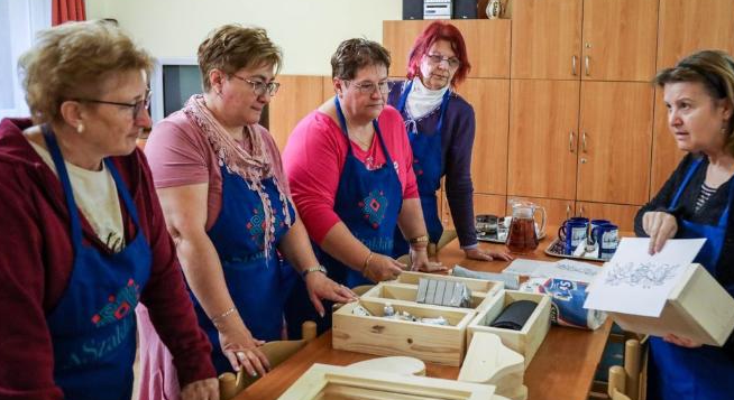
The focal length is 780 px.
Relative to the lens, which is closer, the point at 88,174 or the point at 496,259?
the point at 88,174

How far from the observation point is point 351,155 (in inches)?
94.4

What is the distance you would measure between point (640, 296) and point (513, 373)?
0.32 m

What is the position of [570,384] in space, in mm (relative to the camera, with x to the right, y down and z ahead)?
(443, 403, 1672)

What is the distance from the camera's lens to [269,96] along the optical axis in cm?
200

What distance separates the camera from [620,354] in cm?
286

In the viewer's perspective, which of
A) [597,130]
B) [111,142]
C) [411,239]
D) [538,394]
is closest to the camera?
[111,142]

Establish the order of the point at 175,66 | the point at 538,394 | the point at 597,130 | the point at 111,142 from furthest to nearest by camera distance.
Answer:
the point at 175,66
the point at 597,130
the point at 538,394
the point at 111,142

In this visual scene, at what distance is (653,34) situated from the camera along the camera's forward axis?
14.7 feet

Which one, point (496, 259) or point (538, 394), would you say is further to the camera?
point (496, 259)

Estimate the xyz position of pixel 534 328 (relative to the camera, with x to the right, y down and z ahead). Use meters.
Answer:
(0.39, 0.30, 1.81)

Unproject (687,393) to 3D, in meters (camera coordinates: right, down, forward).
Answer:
(0.76, 0.46, 1.80)

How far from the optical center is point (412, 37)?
501 centimetres

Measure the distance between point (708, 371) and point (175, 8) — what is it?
5.51m

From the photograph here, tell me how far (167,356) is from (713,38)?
3.66 m

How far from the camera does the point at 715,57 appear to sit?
5.71 feet

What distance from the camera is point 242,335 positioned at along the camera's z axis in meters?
1.88

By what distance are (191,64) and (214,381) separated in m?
4.69

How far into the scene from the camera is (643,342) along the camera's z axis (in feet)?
7.01

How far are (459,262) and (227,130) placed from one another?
108cm

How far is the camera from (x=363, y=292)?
2.20 m

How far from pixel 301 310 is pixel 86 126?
1185mm
